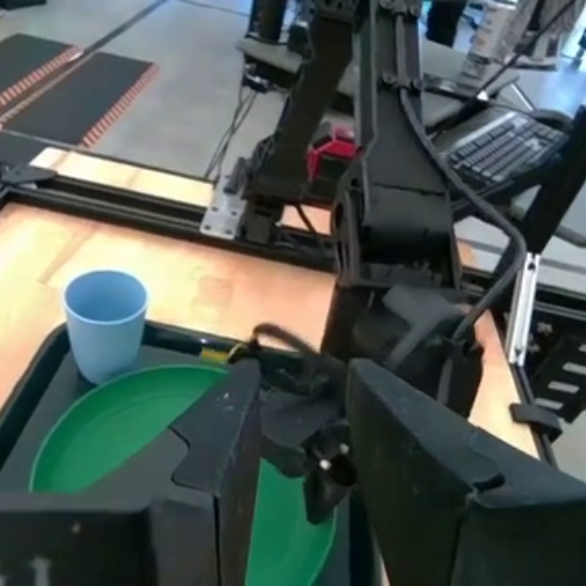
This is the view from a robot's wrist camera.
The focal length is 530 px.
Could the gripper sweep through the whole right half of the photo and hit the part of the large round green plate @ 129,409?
no
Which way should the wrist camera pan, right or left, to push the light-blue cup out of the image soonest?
right
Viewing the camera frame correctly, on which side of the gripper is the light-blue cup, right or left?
left
